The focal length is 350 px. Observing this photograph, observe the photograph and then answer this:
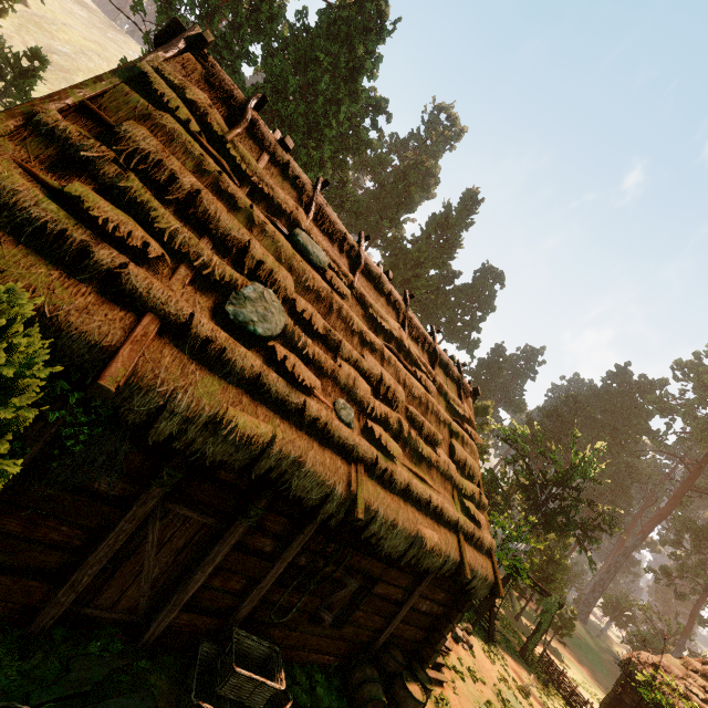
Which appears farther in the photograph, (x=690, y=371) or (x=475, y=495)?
(x=690, y=371)

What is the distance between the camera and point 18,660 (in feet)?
13.1

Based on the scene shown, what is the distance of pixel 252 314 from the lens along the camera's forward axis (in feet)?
16.4

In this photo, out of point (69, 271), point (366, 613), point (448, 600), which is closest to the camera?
point (69, 271)

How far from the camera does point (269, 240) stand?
6160mm

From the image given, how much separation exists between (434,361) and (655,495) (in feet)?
274

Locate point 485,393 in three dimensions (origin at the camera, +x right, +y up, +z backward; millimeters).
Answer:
(22045, -6604, -59531)

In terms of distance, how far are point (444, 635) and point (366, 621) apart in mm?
2803

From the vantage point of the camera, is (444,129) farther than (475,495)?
Yes

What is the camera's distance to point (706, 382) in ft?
155

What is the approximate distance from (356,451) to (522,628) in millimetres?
31286

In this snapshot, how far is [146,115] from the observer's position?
4.90 meters

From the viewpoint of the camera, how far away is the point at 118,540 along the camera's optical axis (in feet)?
14.6

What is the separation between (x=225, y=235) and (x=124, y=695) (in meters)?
6.16

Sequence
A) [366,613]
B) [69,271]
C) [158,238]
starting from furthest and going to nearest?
[366,613] → [158,238] → [69,271]

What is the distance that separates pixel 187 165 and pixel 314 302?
2924 millimetres

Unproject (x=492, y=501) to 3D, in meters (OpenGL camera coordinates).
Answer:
(12.00, -12.77, -30.61)

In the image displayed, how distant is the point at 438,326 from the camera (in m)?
55.2

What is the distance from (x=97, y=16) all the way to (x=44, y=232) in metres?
116

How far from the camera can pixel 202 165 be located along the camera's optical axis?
5.44 m

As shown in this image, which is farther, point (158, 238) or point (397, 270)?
point (397, 270)

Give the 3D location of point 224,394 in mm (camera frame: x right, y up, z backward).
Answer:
(-1644, -511, -4477)

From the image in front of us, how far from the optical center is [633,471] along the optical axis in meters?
57.4
